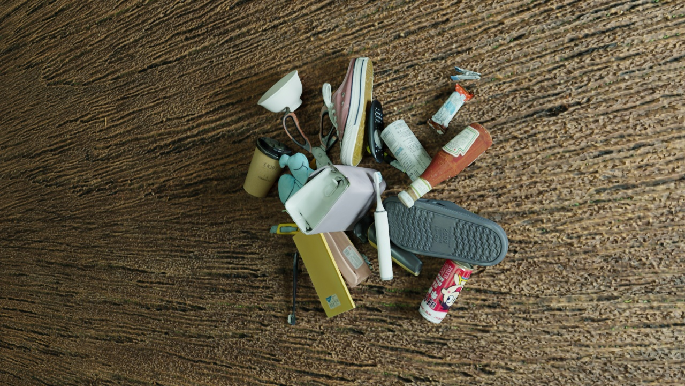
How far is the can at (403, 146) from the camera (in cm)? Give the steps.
Edges: (388, 124), (422, 173)
True size across the view ≈ 12.1 cm
Size in the image = √((422 - 388)² + (173 - 124)²) = 60 px
Focal length ≈ 490 px
Distance from the camera = focal length · true size / size in the image = 490 · 12.1 / 60 = 98.8 cm
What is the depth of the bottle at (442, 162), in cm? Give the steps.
Edges: (401, 202), (487, 130)
True size across the view ≈ 21.2 cm
Size in the image = √((487 - 401)² + (202 - 130)²) = 112 px
Distance from the camera = focal length · true size / size in the image = 490 · 21.2 / 112 = 92.8 cm
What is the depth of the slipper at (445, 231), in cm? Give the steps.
Edges: (387, 217), (508, 241)
True size across the view ≈ 24.0 cm
Size in the image = √((508 - 387)² + (241 - 217)²) = 123 px
Distance from the camera = focal length · true size / size in the image = 490 · 24.0 / 123 = 95.6 cm
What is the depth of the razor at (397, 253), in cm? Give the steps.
Edges: (358, 221), (418, 275)
True size across the view ≈ 17.0 cm
Size in the image = √((418 - 358)² + (275 - 221)²) = 81 px
Distance from the camera = focal length · true size / size in the image = 490 · 17.0 / 81 = 102.8 cm
